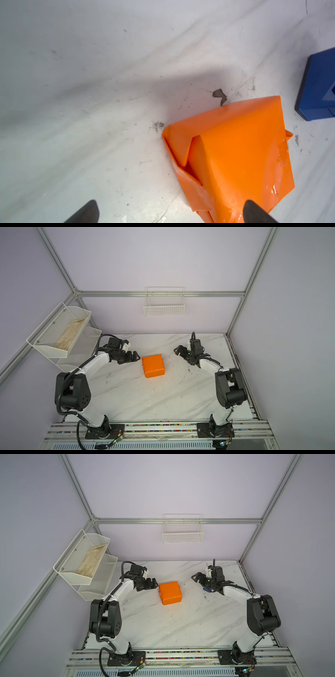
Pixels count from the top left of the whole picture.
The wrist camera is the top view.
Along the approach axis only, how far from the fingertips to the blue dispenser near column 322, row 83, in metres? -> About 0.262 metres along the axis.
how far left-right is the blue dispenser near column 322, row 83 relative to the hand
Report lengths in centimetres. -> For the blue dispenser near column 322, row 83: 33.6 centimetres to the right.
